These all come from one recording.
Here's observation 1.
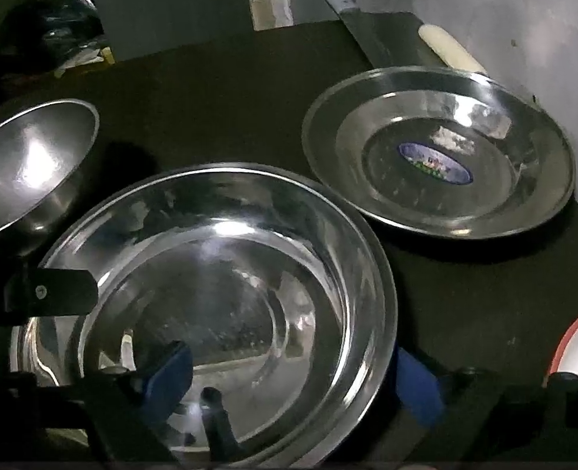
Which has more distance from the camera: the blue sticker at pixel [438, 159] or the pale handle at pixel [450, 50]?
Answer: The pale handle.
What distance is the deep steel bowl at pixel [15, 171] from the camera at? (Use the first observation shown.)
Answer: Approximately 0.265 metres.
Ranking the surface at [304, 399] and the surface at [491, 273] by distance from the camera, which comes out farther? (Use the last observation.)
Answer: The surface at [491, 273].
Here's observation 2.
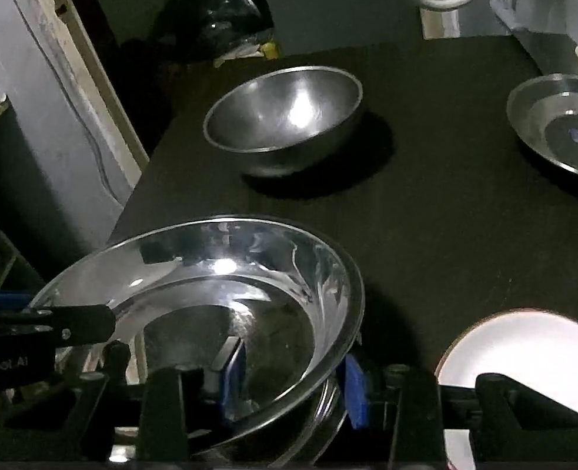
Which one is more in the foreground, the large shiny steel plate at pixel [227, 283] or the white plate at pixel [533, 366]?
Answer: The white plate.
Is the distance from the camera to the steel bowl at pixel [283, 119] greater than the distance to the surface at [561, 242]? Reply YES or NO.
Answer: YES.
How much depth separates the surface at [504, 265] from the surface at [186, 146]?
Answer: Approximately 0.186 metres.
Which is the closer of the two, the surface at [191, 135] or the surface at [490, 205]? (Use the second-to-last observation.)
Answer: The surface at [490, 205].
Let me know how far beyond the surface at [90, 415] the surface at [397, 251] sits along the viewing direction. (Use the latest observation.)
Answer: Approximately 0.189 metres.
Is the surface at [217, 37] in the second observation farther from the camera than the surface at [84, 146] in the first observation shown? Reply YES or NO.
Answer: YES.
